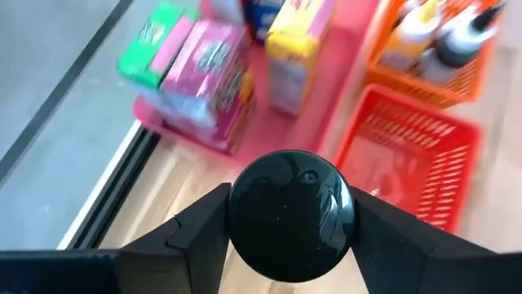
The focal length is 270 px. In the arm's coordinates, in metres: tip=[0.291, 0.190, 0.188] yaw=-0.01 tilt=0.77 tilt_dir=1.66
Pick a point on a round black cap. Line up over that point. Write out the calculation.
Round black cap: at (291, 214)
Spot straight below the gripper: (287, 196)
Gap right in the picture ~ 0.001 m
Gap up in the picture ~ -0.011 m
Picture right, in the arm's axes = (cos(yaw), sin(yaw)) = (cos(-0.01), sin(-0.01)) = (1.000, -0.010)
Picture up, in the arm's axes = (-sin(yaw), cos(yaw)) = (0.010, 1.000)
Move = gap right * picture right + gap up * picture up = 0.001 * (1.000, -0.010) + (-0.011) * (0.010, 1.000) = (0.001, -0.011) m
Target = tip + move = (0.291, 0.190) + (0.001, -0.011) = (0.292, 0.179) m
Length of the move = sqrt(0.001**2 + (-0.011)**2) = 0.011 m
Lined up to begin with (within 0.02 m)? 0.011 < 0.02, so yes
